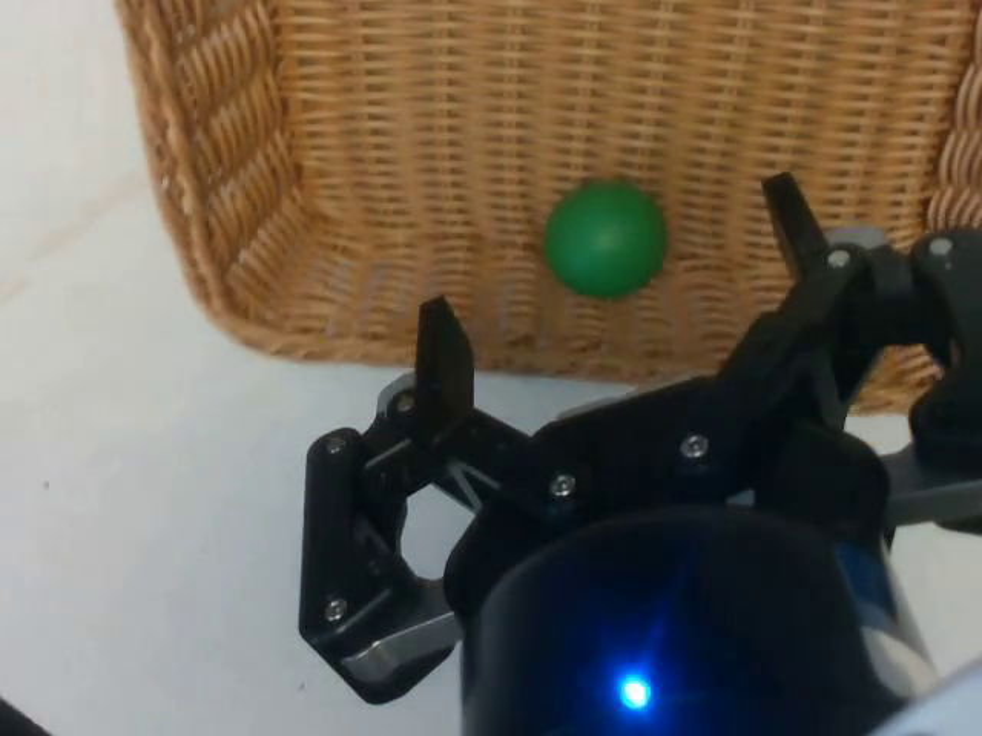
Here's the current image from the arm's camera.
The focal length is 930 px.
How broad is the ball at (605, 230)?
4.2 cm
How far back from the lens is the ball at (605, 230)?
32.0 cm
